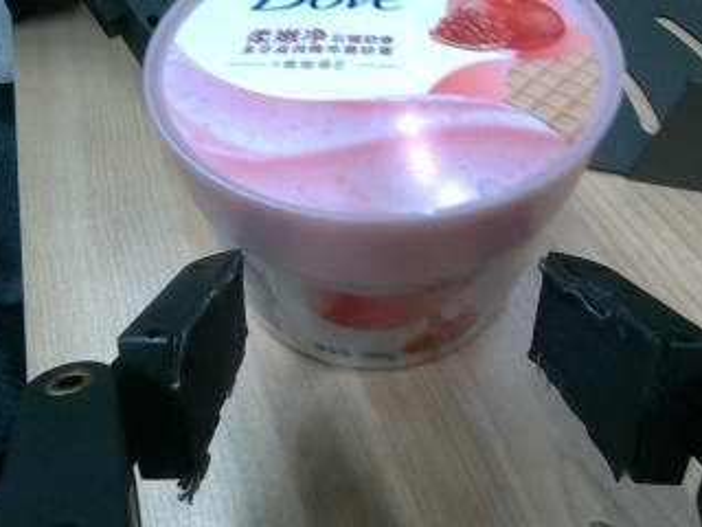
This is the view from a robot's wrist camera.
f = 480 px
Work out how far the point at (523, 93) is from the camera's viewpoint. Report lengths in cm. Approximately 8.8 cm.
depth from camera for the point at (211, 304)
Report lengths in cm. Looks like 7.6 cm.
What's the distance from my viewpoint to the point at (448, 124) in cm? Roughly 8.4 cm.
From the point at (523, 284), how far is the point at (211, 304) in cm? It's about 10.3 cm.
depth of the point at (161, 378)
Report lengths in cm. The point at (161, 378) sits about 6.6 cm away.
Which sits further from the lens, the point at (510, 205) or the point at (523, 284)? That would be the point at (523, 284).
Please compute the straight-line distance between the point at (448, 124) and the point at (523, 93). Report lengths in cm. Around 1.7 cm.
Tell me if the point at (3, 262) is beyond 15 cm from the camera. Yes.
